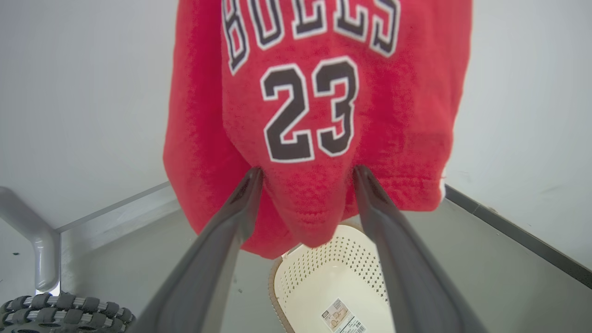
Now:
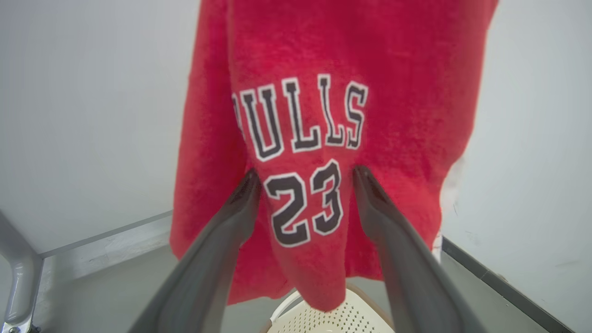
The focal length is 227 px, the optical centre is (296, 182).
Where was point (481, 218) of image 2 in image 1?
[472, 157]
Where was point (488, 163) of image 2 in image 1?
[477, 101]
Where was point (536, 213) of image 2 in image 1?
[524, 145]
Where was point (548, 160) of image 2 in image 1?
[534, 91]
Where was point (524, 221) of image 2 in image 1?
[513, 154]
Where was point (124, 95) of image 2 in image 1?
[109, 64]
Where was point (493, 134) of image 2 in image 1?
[482, 70]
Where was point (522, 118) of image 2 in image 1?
[509, 50]
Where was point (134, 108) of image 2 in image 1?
[121, 78]
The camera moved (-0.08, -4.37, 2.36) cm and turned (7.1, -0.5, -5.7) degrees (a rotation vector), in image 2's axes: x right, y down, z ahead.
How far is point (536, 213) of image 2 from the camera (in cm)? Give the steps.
Same point in image 1: (524, 145)
Lens distortion: too large to triangulate
Estimated depth ≈ 51.7 cm
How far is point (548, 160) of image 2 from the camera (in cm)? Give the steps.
Same point in image 1: (534, 91)
Lens distortion: too large to triangulate
Estimated depth ≈ 47.9 cm
